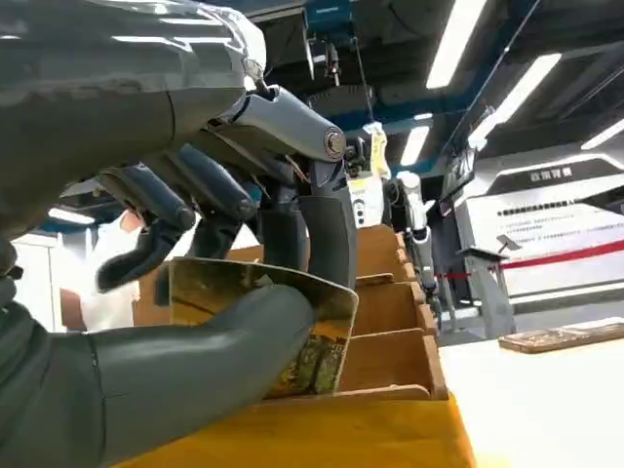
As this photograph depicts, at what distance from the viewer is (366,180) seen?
6.347 ft

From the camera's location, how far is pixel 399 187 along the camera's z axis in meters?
1.903

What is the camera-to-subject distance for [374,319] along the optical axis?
0.707ft

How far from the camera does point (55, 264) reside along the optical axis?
2.179ft

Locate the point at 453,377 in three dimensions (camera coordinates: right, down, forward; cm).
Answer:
(13.8, 14.1, 41.7)

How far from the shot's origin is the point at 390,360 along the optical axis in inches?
6.91

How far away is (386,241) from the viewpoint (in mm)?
286

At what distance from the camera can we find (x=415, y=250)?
6.262ft

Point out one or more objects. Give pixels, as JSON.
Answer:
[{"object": "gold-toned card", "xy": [318, 331]}]

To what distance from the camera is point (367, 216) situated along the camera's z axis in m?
1.910

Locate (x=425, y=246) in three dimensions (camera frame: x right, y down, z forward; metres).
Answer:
(0.505, 0.054, 1.906)
